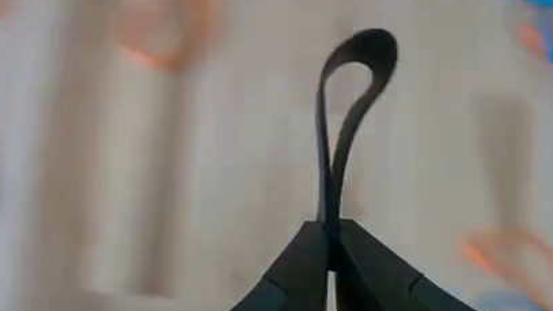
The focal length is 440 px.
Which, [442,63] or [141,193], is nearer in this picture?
[141,193]

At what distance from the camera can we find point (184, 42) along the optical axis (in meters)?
0.28

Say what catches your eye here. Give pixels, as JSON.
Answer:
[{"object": "black band", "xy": [349, 109]}]

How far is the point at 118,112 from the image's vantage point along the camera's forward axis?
267 millimetres

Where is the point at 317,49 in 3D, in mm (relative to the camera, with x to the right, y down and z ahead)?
(26, -68, 284)

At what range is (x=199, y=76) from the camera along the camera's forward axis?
275 millimetres

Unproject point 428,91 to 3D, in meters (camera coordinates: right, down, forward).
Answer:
(0.097, -0.041, 0.278)

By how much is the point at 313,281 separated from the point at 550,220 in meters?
0.25

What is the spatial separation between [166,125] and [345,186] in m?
0.11

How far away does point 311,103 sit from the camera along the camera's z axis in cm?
27.3

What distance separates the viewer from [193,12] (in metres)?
0.29

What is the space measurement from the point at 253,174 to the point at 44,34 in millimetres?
158

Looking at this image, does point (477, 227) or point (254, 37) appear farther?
point (254, 37)

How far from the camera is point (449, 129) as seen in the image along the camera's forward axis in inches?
10.70

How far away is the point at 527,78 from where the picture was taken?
28.4cm

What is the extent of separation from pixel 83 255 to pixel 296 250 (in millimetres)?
196

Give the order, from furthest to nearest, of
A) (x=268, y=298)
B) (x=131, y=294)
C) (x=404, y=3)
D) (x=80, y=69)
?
(x=404, y=3)
(x=80, y=69)
(x=131, y=294)
(x=268, y=298)

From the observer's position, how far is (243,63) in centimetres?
27.9
